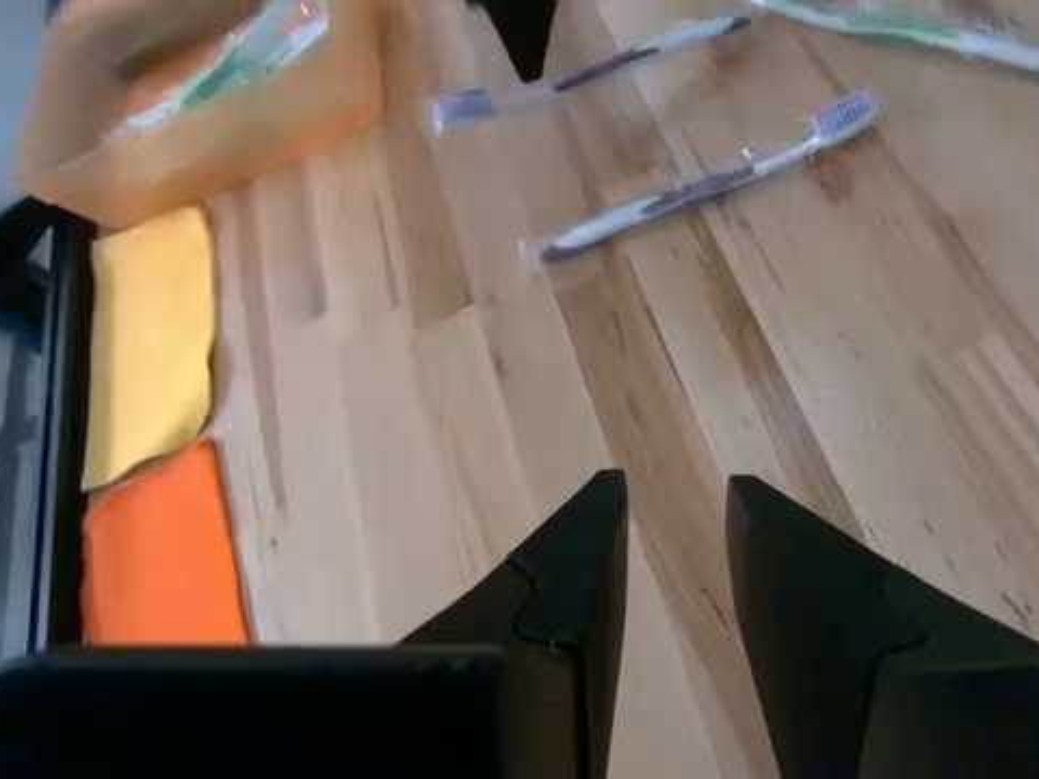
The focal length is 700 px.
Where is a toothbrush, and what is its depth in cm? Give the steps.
Location: (836, 126)
Endpoints: (547, 261), (875, 105)
Size in the image = √((875 - 547)² + (261 - 105)²) = 363 px
True size ≈ 19.1 cm
Distance from the camera = focal length · true size / size in the image = 700 · 19.1 / 363 = 36.8 cm
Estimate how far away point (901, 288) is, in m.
0.321
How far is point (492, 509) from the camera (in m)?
0.345
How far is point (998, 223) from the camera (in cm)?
31.8
